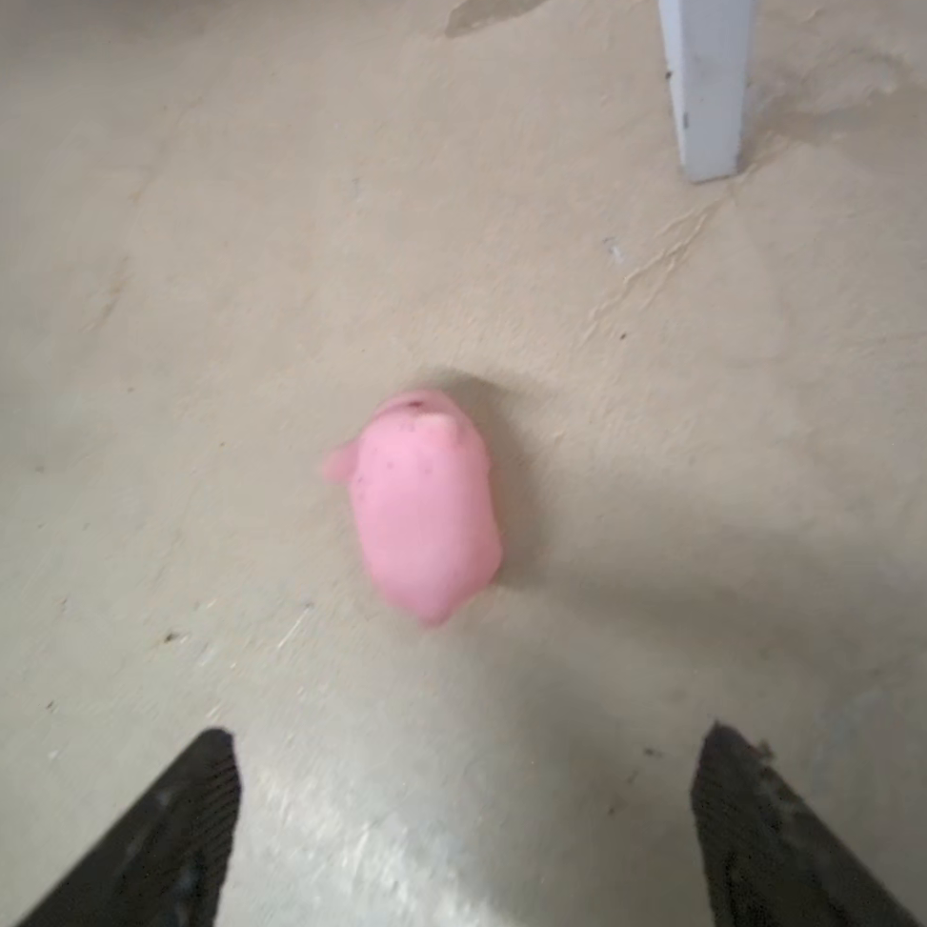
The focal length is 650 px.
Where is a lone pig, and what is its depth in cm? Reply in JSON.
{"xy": [424, 508], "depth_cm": 13.0}
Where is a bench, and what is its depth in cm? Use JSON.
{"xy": [712, 17], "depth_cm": 10.9}
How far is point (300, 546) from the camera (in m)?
0.16
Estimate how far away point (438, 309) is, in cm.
16.8
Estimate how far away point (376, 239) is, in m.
0.18
